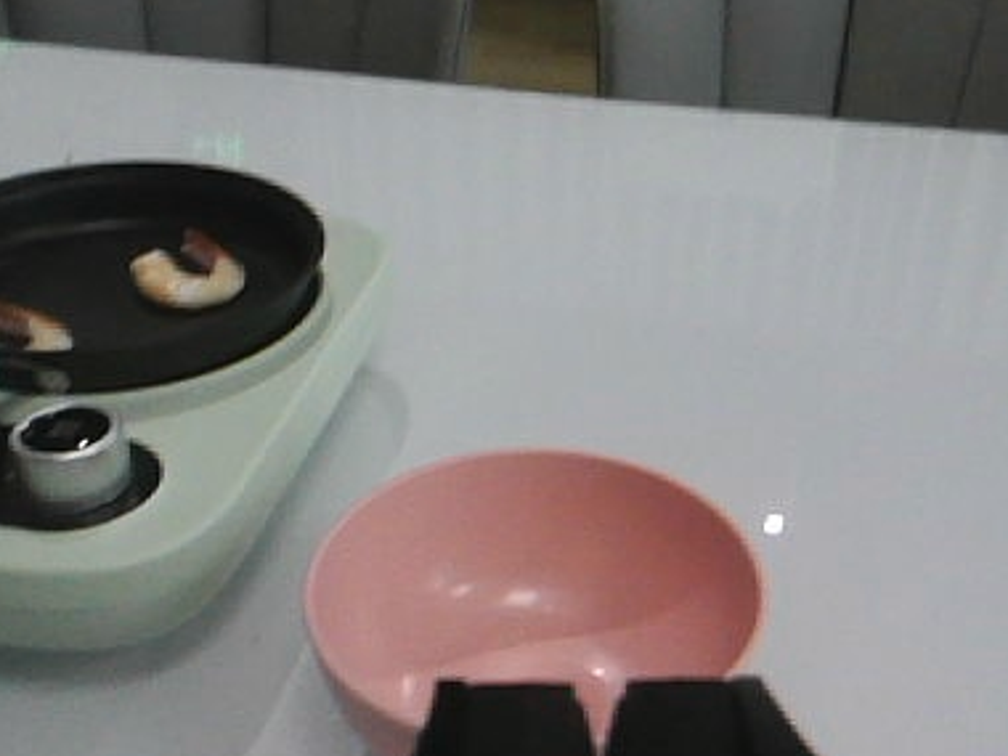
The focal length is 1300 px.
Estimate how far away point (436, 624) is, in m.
0.429
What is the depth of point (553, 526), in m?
0.460
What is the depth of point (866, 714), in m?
0.421
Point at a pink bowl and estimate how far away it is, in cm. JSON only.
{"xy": [574, 568], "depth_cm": 45.0}
